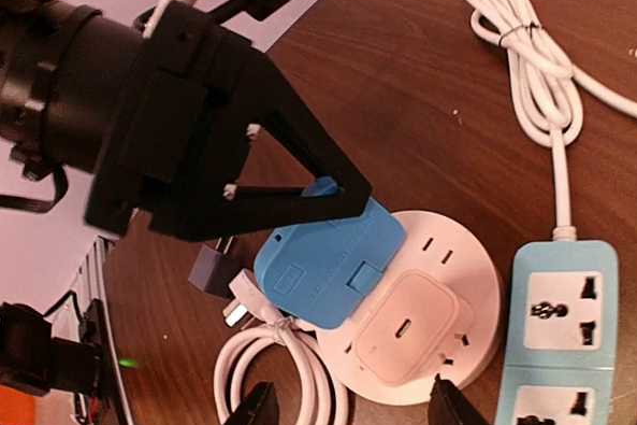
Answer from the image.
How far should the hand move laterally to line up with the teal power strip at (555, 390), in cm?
Looks like 8.4 cm to the right.
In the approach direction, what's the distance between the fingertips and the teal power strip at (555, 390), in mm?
About 17 mm.
